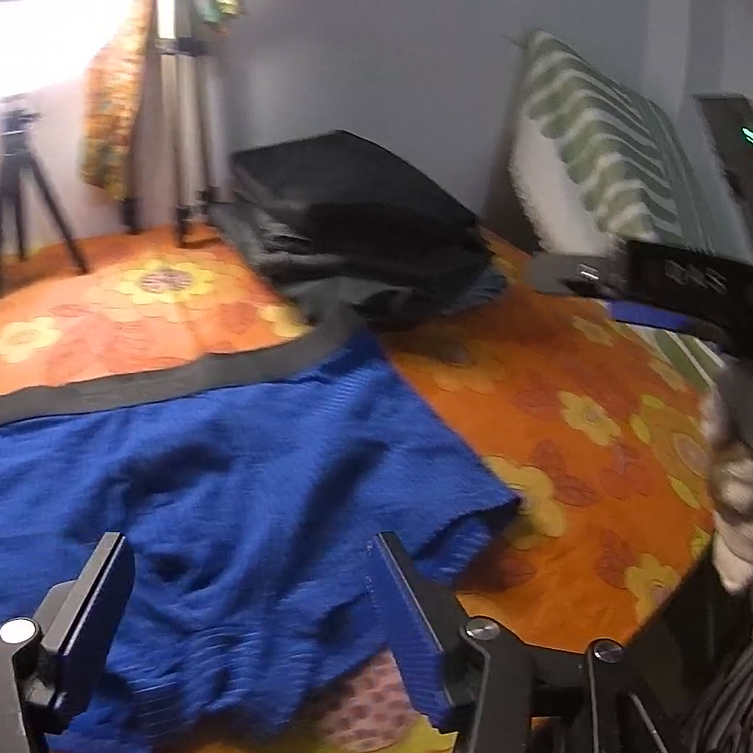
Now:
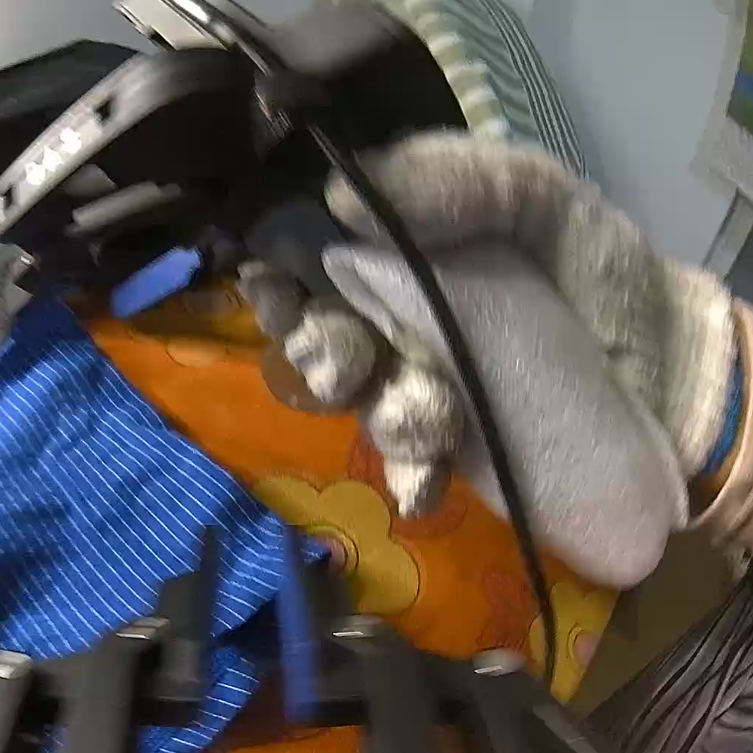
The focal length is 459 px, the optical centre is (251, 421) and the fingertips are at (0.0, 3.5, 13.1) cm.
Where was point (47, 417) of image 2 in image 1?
[372, 398]
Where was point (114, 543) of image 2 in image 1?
[420, 463]
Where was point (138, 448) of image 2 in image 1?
[426, 424]
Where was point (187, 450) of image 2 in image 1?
[450, 432]
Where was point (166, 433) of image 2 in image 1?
[437, 421]
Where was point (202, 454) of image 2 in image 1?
[457, 436]
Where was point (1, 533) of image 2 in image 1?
[354, 449]
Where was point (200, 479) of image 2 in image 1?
[459, 447]
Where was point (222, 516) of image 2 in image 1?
[473, 464]
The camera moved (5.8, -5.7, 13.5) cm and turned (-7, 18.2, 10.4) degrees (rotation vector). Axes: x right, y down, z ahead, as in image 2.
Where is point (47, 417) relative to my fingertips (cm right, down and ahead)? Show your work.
Match in image 1: (372, 398)
Lens distortion: too large to triangulate
Estimated depth ≈ 17.0 cm
Right of the camera ≈ -8.1 cm
Down from the camera ≈ -0.2 cm
From the fingertips = (right, down, depth) - fingertips = (-8.1, -0.2, 17.0) - (0.0, 3.5, 13.1) = (-8.1, -3.7, 3.9) cm
If I closed now, would that point be between the fingertips? no
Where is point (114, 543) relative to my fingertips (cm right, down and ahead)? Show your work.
Match in image 1: (420, 463)
Lens distortion: too large to triangulate
Estimated depth ≈ 14.1 cm
Right of the camera ≈ -4.5 cm
Down from the camera ≈ 3.9 cm
From the fingertips = (right, down, depth) - fingertips = (-4.5, 3.9, 14.1) - (0.0, 3.5, 13.1) = (-4.5, 0.4, 1.0) cm
If I closed now, would that point be between the fingertips? maybe
